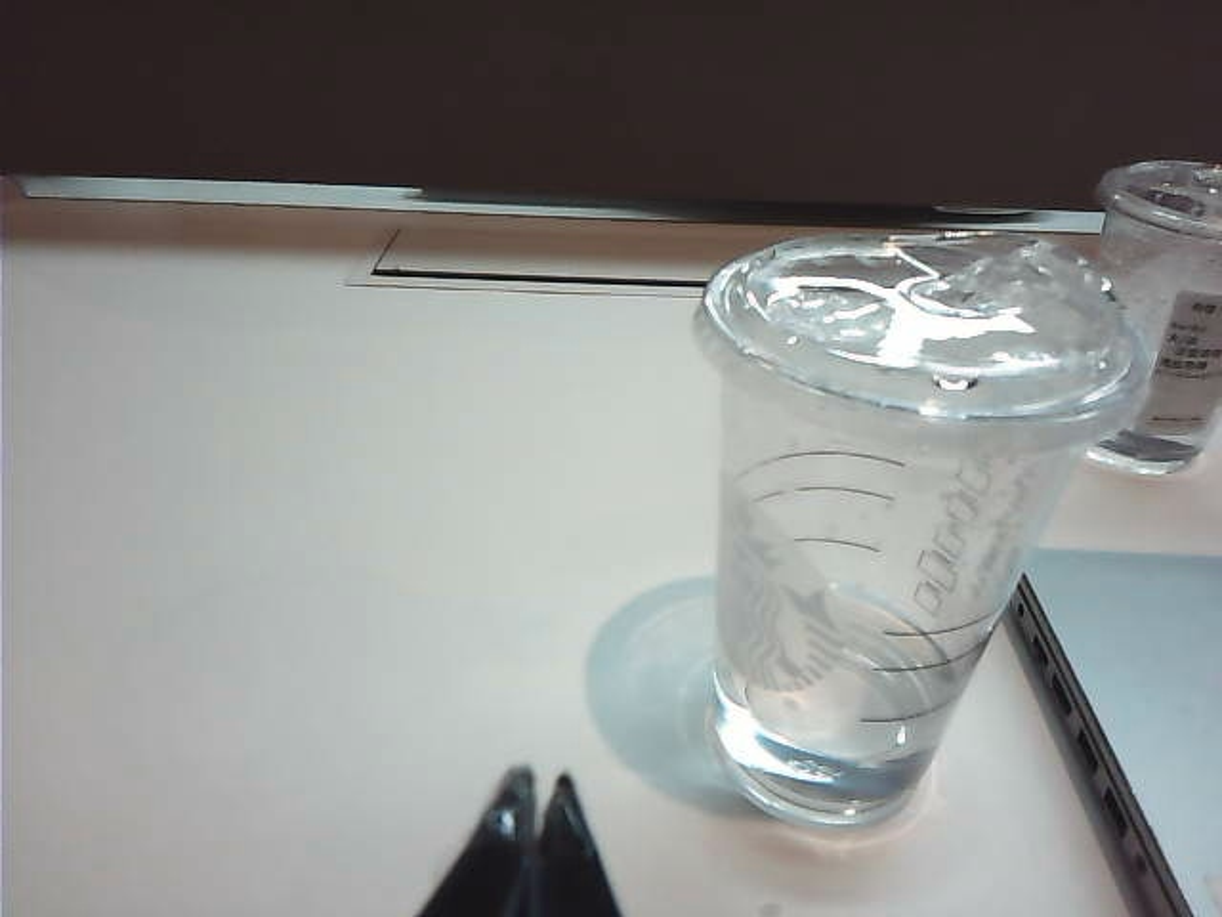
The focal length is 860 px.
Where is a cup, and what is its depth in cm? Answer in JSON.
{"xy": [1159, 249], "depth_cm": 36.8}
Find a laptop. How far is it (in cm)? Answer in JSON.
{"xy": [1121, 629], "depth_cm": 29.7}
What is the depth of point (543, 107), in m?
0.649
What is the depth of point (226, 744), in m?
0.266
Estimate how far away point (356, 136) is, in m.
0.666
